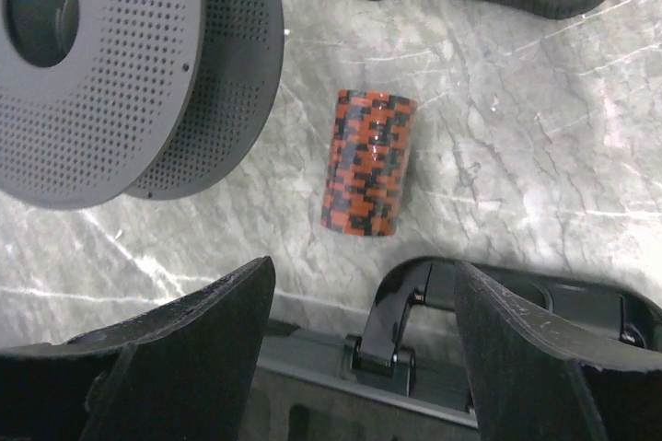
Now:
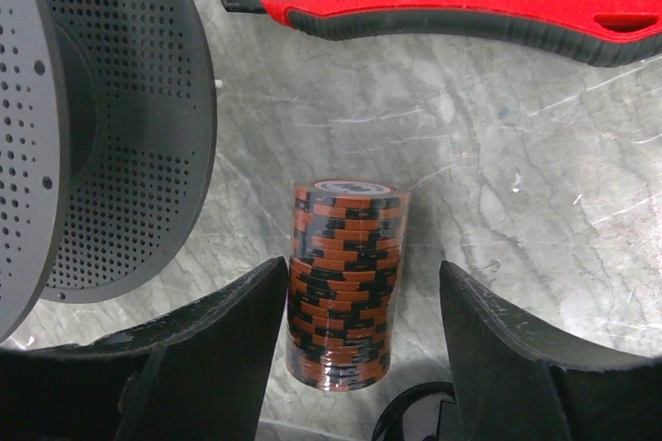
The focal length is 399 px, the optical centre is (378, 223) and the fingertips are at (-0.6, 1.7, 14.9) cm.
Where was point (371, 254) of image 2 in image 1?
[387, 134]
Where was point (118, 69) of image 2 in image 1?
[215, 20]
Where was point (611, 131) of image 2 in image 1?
[561, 66]
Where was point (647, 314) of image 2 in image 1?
[585, 203]
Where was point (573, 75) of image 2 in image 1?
[536, 26]
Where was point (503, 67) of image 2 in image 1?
[488, 21]
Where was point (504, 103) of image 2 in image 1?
[488, 46]
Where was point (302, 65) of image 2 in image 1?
[348, 19]
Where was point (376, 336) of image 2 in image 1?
[387, 198]
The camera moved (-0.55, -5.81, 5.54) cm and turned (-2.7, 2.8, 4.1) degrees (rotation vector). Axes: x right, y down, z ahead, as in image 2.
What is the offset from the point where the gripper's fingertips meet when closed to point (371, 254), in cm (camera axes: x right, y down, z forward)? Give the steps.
In image 1: (387, 134)
Lens distortion: small
Corrected for the turn = (387, 134) rotated by (2.7, -2.8, -4.1) degrees = (360, 114)
Parallax in y = 114 - 254 = -140 px
Pixels from centre = 114 - 223 = -109 px
Depth = (focal length × move down - pixels from centre × move ahead) / parallax = (399 × (-5.81) - (-109) × 5.54) / (-140) = (-2318.19 - (-603.86)) / (-140) = -1714.33 / (-140) = 12.2 cm
Right of the camera = (x - centre x) × depth / focal length = (371 - 378) × 12.2 / 399 = -0.2 cm
Down from the camera = (y - centre y) × depth / focal length = (254 - 223) × 12.2 / 399 = 0.9 cm
Offset = (right, down, depth) - fingertips = (-0.2, 0.9, 12.2) - (-0.6, 1.7, 14.9) = (0.4, -0.8, -2.7) cm
Between the fingers? no
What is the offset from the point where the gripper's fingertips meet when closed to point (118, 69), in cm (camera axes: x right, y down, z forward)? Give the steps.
In image 1: (215, 20)
Lens distortion: small
Corrected for the turn = (215, 20) rotated by (2.7, -2.8, -4.1) degrees = (172, 4)
Parallax in y = 4 - 69 = -65 px
Pixels from centre = 4 - 223 = -219 px
Depth = (focal length × move down - pixels from centre × move ahead) / parallax = (399 × (-5.81) - (-219) × 5.54) / (-65) = (-2318.19 - (-1213.26)) / (-65) = -1104.93 / (-65) = 17.0 cm
Right of the camera ≈ -11.2 cm
Down from the camera ≈ -6.7 cm
Offset = (right, down, depth) - fingertips = (-11.2, -6.7, 17.0) - (-0.6, 1.7, 14.9) = (-10.6, -8.4, 2.1) cm
Between the fingers? no
